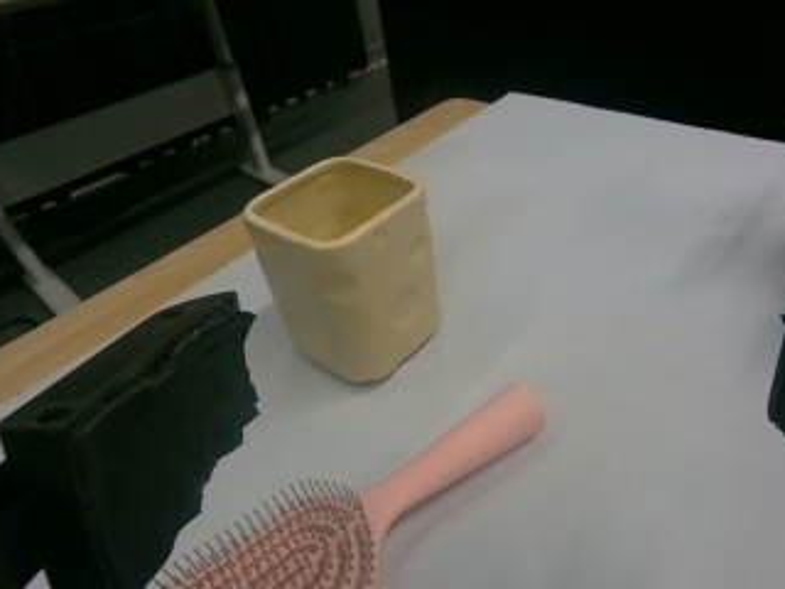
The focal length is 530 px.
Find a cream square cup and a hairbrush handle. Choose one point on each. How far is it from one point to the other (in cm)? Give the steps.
Cream square cup: at (337, 307), depth ~ 28.7 cm
Hairbrush handle: at (504, 423), depth ~ 27.8 cm
Difference across the image ~ 10.7 cm
Depth difference = 28.7 - 27.8 = 0.9 cm
Total distance = sqrt(difference across the image**2 + depth difference**2) = sqrt(10.7**2 + 0.9**2) = 10.7 cm
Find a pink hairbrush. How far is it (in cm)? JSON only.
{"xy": [305, 546], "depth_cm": 23.8}
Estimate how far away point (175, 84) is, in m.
1.634
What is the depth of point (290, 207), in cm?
32.4
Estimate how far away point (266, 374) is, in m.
0.352
